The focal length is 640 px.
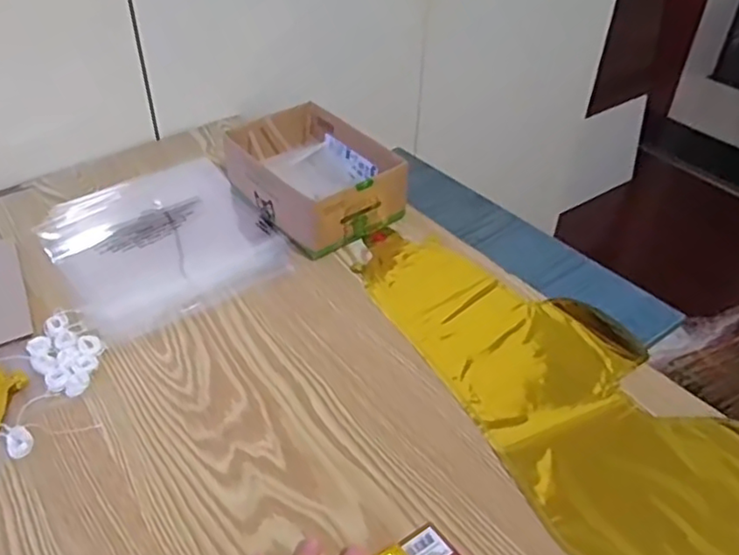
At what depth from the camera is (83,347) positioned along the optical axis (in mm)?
538

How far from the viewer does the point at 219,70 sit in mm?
870

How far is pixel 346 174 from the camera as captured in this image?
73.2 cm

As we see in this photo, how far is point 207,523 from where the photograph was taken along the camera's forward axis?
0.436 m

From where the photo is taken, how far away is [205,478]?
0.461 meters

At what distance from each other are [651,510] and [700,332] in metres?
0.612

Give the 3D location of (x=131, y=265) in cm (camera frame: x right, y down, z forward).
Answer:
(-24.9, -1.2, 64.5)

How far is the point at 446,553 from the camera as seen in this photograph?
427mm

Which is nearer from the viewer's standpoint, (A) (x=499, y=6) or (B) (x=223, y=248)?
(B) (x=223, y=248)

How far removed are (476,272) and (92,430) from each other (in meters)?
0.377

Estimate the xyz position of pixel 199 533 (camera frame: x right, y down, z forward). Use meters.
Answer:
(-0.116, 0.174, 0.430)

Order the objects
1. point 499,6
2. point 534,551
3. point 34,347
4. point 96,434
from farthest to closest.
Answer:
point 499,6 > point 34,347 > point 96,434 > point 534,551

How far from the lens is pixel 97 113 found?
764 mm

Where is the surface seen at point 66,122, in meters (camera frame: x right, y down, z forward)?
(-0.371, -0.189, 0.741)

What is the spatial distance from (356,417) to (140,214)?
0.354 m

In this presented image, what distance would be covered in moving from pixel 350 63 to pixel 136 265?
1.728ft

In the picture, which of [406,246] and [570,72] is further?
[570,72]

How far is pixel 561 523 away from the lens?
45.2cm

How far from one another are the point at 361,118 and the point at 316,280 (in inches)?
19.47

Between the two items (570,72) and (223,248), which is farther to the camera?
(570,72)

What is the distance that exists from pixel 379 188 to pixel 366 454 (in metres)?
0.287

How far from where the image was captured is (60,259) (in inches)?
24.90

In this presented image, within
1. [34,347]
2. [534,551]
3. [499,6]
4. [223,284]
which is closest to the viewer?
[534,551]
